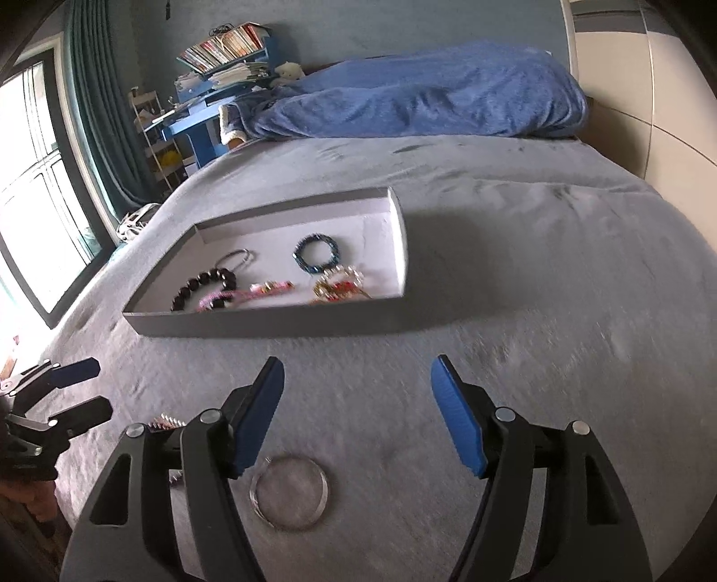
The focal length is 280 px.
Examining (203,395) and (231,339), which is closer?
(203,395)

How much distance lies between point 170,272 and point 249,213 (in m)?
0.13

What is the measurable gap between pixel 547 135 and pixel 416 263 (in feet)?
2.72

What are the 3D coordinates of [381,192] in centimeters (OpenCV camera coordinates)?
(3.1, -12.1, 31.0)

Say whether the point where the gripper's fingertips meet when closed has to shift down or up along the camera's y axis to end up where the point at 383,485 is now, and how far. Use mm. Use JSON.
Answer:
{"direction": "down", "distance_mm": 64}

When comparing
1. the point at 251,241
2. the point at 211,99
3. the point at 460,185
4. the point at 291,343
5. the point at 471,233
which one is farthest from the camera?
the point at 211,99

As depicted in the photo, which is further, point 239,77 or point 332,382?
point 239,77

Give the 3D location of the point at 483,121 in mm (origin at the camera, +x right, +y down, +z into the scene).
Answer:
(407, -547, 682)

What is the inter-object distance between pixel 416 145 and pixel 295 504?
689mm

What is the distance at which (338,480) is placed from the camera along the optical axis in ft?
0.41

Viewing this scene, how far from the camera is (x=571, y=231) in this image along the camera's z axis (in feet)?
0.82

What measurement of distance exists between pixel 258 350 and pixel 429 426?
0.451 feet

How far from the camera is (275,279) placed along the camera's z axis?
266 mm

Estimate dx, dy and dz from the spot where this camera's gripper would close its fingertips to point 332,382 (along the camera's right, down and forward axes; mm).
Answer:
(-16, 21, 45)

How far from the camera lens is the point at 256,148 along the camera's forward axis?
2.721 feet

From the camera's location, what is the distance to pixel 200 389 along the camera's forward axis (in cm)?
18.1

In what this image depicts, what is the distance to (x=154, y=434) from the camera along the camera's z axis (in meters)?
0.06

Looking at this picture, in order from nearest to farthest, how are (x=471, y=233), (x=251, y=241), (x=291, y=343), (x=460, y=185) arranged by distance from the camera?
1. (x=291, y=343)
2. (x=471, y=233)
3. (x=251, y=241)
4. (x=460, y=185)

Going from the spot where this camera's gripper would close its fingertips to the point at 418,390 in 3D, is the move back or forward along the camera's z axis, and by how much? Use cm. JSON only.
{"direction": "forward", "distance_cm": 3.1}

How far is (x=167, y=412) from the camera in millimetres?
166

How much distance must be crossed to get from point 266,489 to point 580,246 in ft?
1.19

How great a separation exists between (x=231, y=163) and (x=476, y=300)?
80.8 centimetres

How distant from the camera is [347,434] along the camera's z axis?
14.6 centimetres

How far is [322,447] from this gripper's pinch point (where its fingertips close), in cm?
5.7

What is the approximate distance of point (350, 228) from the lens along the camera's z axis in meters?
0.31

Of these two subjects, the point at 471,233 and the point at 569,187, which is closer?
the point at 471,233

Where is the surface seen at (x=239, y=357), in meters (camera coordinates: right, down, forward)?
(-0.091, 0.050, 0.201)
